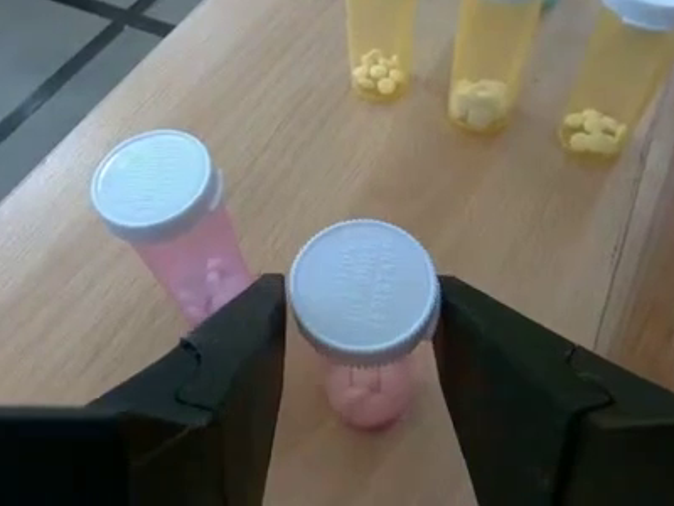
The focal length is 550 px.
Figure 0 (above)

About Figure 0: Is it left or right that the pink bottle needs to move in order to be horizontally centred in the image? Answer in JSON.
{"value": "right"}

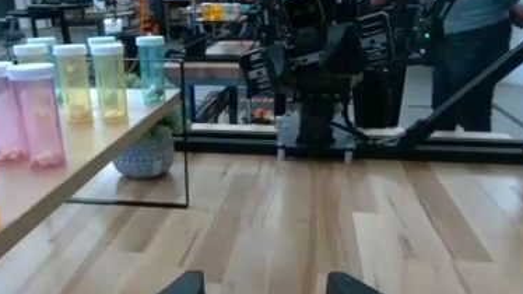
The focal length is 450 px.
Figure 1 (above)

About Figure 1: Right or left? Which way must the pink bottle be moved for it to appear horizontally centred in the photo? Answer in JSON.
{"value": "right"}

